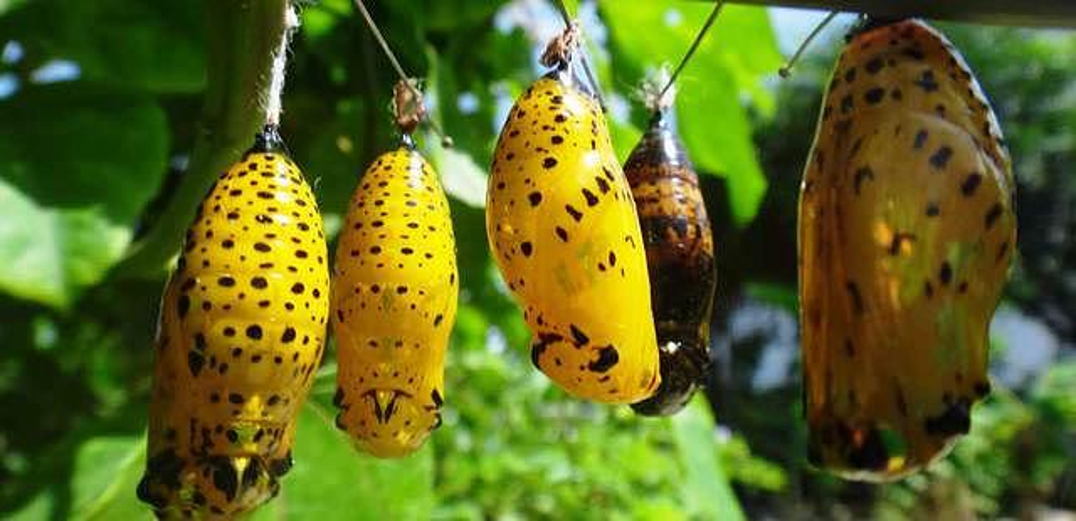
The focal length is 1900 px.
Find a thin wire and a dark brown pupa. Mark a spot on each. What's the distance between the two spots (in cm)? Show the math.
Thin wire: at (804, 46), depth: about 14.8 cm
Dark brown pupa: at (675, 261), depth: about 14.9 cm
Difference in the image plane: about 1.9 cm
Depth difference = 14.9 - 14.8 = 0.1 cm
Distance = sqrt(difference in the image plane^2 + depth difference^2) = sqrt(1.9^2 + 0.1^2) = 1.9 cm
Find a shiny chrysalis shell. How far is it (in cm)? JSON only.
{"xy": [900, 252], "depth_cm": 13.0}
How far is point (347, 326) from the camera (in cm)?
13.6
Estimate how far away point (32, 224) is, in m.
0.175
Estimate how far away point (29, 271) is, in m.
0.172
